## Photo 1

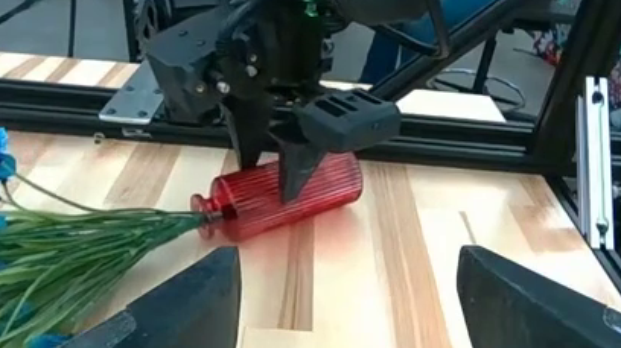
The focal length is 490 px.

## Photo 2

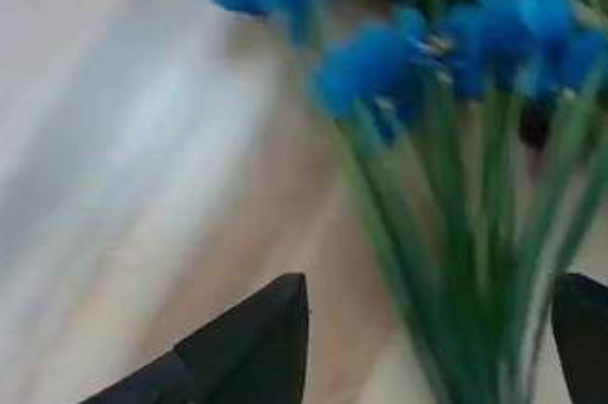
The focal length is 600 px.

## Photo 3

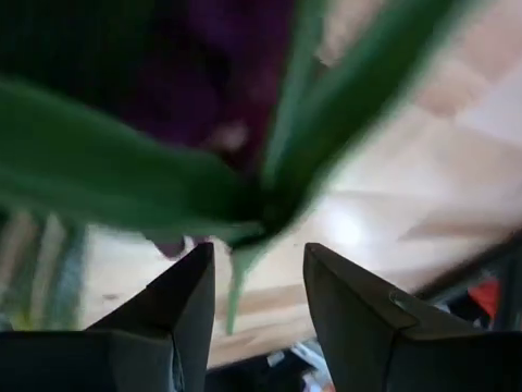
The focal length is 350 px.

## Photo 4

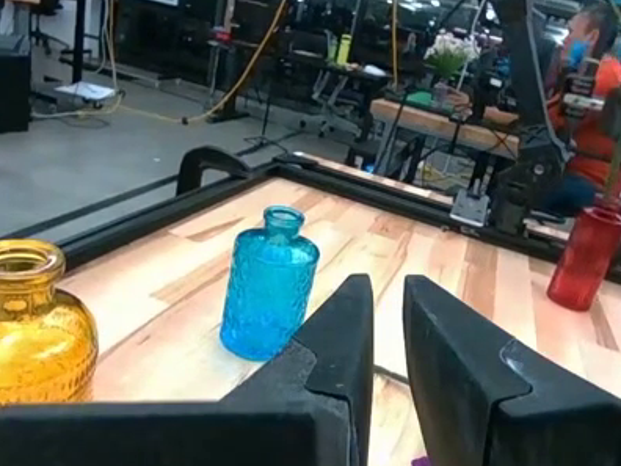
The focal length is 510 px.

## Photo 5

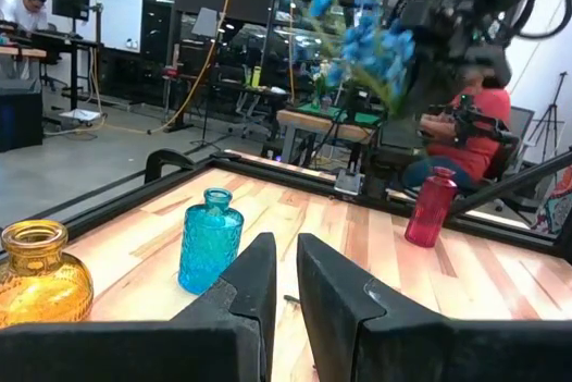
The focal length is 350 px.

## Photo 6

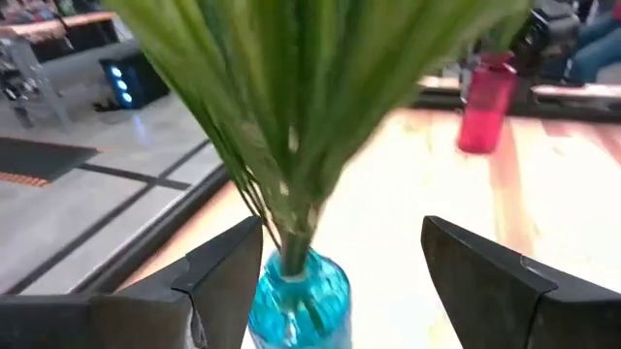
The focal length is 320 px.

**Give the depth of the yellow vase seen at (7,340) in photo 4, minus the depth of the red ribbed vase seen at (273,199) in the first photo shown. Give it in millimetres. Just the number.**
-175

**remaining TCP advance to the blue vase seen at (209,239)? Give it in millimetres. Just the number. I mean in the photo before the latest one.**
218

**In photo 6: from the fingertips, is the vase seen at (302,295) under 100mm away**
Yes.

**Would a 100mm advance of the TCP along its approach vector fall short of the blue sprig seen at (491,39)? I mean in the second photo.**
No.

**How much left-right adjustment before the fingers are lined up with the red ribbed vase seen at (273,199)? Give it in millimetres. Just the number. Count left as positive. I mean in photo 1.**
35

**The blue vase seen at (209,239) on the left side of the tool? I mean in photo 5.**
Yes.

